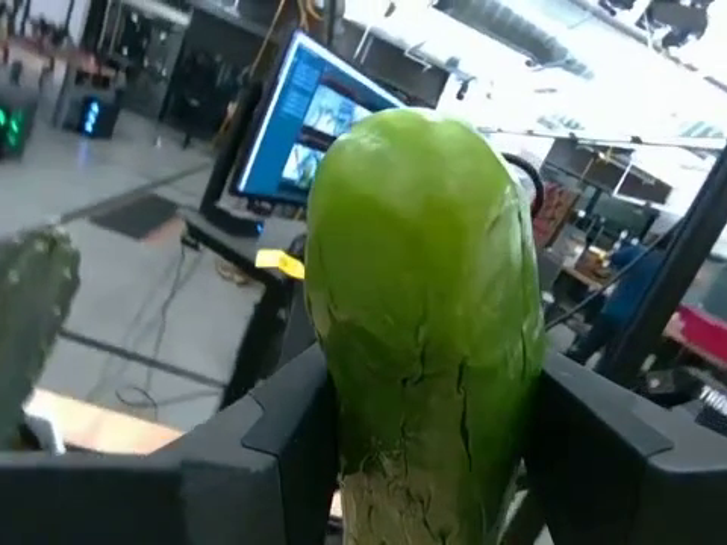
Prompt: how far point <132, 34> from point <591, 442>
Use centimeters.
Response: 588.9 centimetres

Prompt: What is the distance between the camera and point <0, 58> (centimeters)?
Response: 387.0 centimetres

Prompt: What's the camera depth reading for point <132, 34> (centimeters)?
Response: 492.4 centimetres

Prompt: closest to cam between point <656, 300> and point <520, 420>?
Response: point <520, 420>

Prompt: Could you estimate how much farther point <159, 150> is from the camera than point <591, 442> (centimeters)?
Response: 535.1 centimetres

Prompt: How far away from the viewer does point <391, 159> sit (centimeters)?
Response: 7.1 centimetres

